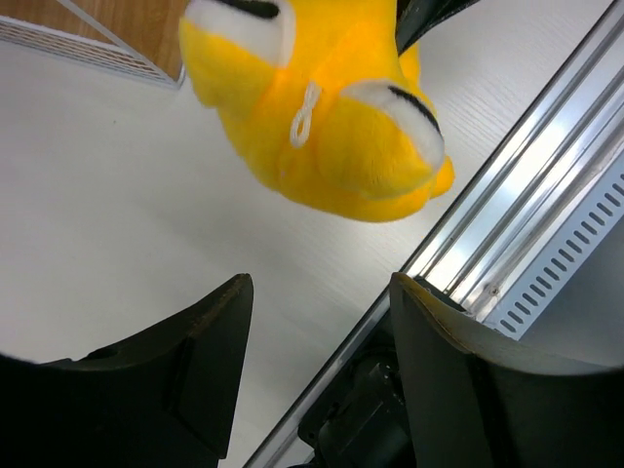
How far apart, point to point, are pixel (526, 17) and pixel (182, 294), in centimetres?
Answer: 41.2
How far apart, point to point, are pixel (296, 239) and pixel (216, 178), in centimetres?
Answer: 9.5
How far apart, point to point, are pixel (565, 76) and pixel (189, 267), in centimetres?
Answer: 39.4
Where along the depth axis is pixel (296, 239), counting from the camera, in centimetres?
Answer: 36.4
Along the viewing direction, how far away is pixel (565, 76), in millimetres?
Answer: 345
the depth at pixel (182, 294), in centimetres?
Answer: 37.1
